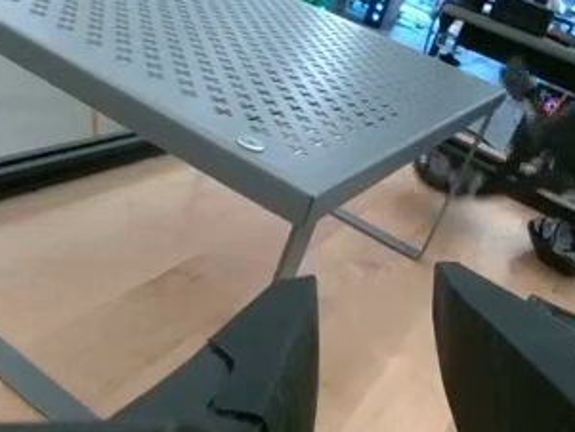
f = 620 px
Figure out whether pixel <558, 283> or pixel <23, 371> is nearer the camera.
pixel <23, 371>
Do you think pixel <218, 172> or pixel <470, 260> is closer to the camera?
pixel <218, 172>
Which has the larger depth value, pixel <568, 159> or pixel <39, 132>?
pixel <39, 132>
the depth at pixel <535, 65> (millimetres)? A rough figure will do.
1110 mm
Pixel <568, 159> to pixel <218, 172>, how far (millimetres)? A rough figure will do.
419 mm
